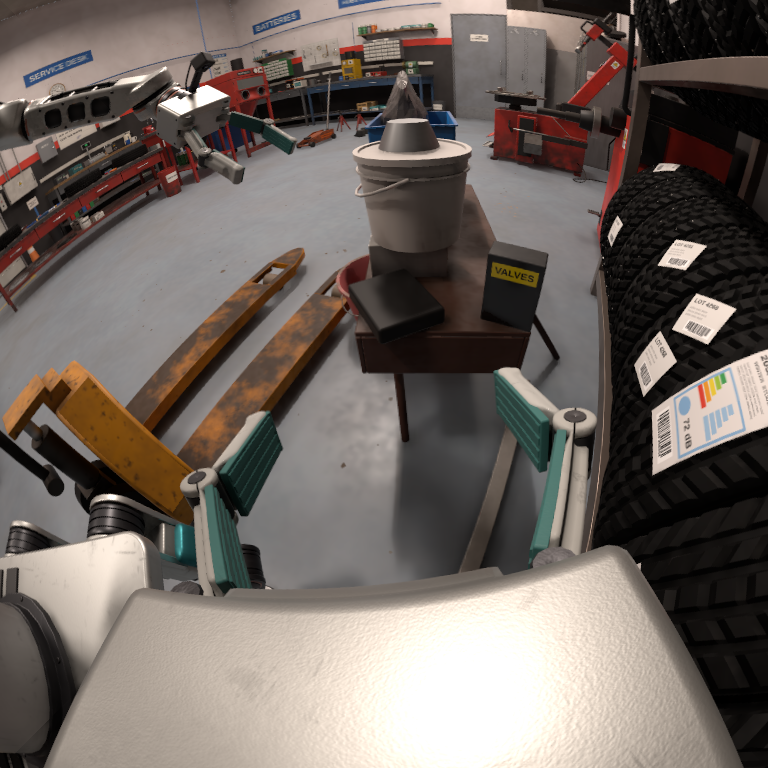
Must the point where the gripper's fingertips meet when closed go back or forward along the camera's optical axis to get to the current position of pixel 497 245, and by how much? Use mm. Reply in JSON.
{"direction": "forward", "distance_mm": 319}

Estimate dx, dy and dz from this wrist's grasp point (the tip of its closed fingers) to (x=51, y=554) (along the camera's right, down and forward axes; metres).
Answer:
(-0.344, 0.159, 0.040)

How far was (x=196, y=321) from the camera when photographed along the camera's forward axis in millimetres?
1370

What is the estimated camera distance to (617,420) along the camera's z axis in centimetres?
54.9

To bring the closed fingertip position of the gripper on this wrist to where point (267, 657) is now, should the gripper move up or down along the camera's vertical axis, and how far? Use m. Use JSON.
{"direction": "down", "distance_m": 0.022}

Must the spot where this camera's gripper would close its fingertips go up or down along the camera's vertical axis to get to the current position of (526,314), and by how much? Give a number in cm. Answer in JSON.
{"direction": "up", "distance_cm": 12.9}

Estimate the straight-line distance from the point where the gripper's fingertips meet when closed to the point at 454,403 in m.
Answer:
0.836

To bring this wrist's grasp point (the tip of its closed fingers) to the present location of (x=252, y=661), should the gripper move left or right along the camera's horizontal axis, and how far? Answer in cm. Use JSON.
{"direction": "left", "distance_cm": 1.9}

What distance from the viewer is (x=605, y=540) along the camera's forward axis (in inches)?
15.33

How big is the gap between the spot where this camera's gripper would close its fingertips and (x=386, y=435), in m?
0.771

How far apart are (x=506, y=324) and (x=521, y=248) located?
13.2 cm

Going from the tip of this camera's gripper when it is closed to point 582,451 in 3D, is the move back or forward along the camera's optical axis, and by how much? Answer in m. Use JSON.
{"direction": "back", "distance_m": 0.067}

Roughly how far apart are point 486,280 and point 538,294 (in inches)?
3.32

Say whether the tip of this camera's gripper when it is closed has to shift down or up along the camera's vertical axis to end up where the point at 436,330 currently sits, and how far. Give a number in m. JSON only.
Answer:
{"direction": "up", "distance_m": 0.106}

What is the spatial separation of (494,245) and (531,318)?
13.1cm

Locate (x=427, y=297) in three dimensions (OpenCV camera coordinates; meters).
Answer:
(0.073, -0.145, 0.571)

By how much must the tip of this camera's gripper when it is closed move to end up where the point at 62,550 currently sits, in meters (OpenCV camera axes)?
(-0.325, 0.151, 0.045)

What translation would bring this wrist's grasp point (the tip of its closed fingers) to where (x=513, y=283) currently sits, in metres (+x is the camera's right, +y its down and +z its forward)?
(0.198, -0.171, 0.321)

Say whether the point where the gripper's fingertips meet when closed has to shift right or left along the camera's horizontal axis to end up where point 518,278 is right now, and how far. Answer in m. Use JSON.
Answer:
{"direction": "right", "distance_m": 0.203}

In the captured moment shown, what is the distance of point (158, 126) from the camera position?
327 mm
